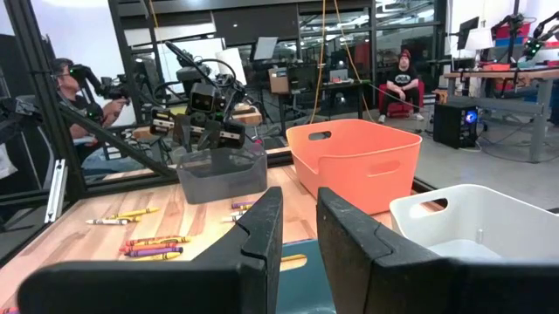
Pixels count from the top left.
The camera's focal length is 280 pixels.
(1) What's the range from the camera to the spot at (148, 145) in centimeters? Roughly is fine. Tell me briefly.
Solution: 176 centimetres, roughly.
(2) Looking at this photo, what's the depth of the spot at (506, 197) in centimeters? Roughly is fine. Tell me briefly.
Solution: Depth: 33 centimetres.
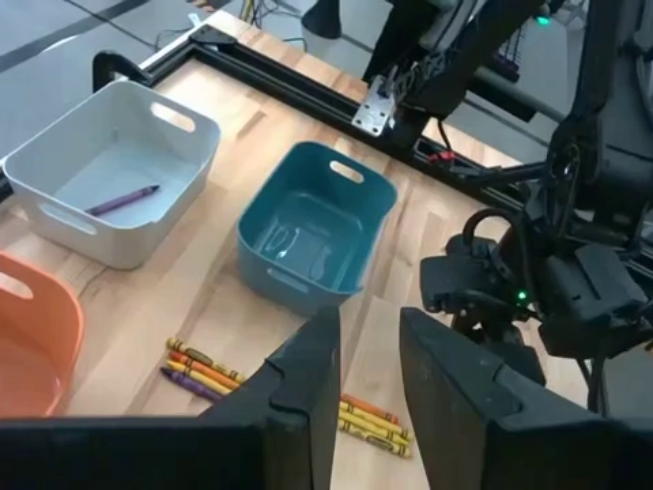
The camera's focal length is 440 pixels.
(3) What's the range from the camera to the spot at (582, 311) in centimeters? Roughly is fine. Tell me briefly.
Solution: 31 centimetres, roughly.
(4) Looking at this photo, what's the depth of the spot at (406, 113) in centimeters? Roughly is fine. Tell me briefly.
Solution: Depth: 70 centimetres.
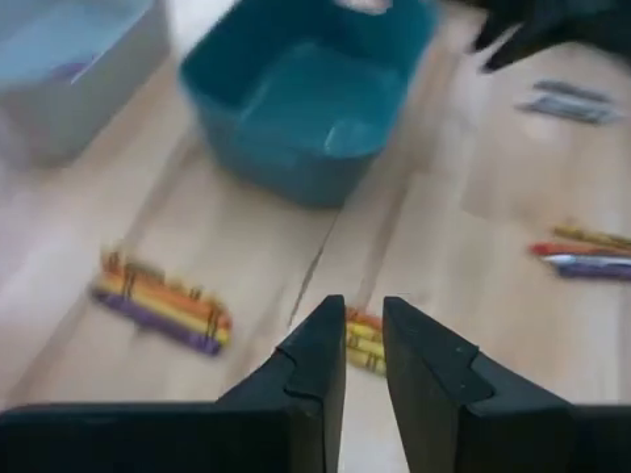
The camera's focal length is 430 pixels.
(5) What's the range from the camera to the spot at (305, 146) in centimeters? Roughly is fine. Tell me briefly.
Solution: 25 centimetres, roughly.
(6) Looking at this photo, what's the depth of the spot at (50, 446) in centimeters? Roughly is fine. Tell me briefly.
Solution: Depth: 4 centimetres.
